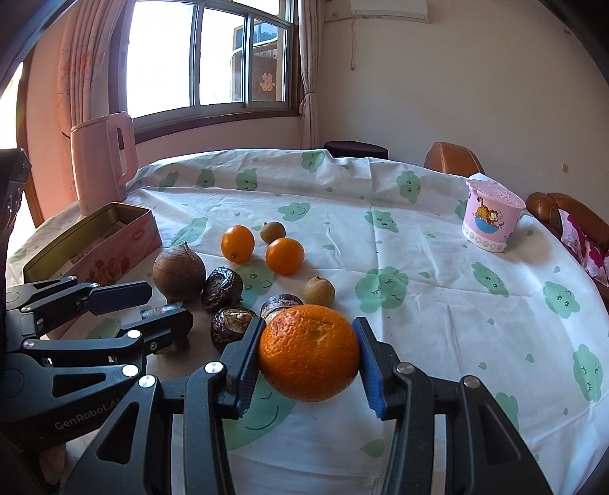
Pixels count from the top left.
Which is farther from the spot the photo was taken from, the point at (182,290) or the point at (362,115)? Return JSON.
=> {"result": "point at (362,115)"}
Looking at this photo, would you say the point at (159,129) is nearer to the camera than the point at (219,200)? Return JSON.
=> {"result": false}
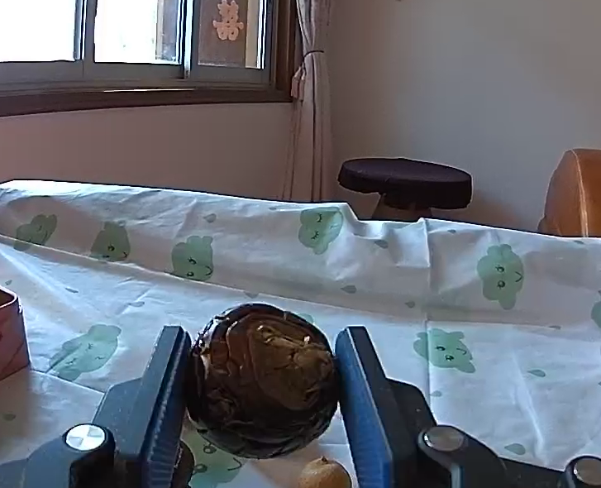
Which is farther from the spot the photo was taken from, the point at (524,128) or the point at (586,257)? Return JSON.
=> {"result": "point at (524,128)"}
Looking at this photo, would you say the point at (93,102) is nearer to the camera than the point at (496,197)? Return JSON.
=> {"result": true}
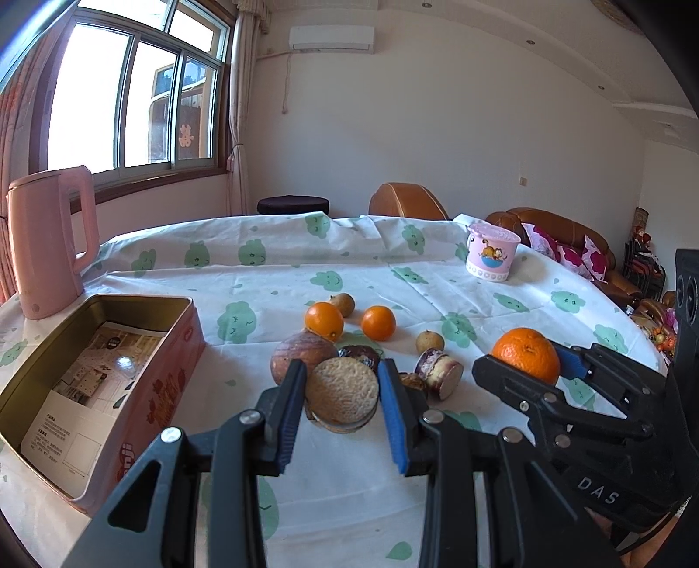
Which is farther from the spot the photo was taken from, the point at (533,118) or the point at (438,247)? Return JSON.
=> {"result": "point at (533,118)"}
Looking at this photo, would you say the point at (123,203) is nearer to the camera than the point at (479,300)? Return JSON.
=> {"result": false}
